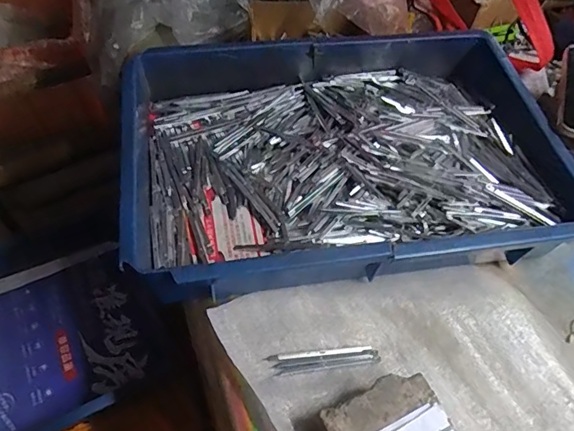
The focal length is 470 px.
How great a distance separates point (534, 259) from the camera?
48.3 centimetres

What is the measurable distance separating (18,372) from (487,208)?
0.62 m

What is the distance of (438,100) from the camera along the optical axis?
1.760 feet

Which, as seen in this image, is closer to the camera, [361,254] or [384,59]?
[361,254]

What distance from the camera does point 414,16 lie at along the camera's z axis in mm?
630

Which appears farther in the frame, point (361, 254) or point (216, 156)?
point (216, 156)

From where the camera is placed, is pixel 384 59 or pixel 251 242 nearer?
pixel 251 242

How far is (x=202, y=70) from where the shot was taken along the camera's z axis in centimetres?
52.8

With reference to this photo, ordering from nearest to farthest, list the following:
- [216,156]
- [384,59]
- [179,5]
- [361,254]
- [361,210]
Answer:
[361,254] < [361,210] < [216,156] < [384,59] < [179,5]

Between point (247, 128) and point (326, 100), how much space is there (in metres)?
0.10

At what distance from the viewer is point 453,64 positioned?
22.72 inches

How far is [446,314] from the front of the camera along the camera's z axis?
16.69 inches

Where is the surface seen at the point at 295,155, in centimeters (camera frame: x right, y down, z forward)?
(0.9, -6.5, 50.3)

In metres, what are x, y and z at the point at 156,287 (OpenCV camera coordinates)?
(-0.112, 0.061, 0.399)

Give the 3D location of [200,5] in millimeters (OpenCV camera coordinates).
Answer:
(-116, -281, 628)

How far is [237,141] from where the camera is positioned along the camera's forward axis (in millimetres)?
512

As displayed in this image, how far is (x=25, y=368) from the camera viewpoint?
62.6 centimetres

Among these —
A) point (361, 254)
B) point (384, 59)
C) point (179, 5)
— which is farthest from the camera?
point (179, 5)

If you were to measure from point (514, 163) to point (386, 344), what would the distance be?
23.6 centimetres

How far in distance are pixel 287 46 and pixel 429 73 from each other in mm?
183

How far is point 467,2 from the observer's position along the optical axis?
0.63 m

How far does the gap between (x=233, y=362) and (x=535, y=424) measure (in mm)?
252

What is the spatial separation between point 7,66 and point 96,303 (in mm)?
569
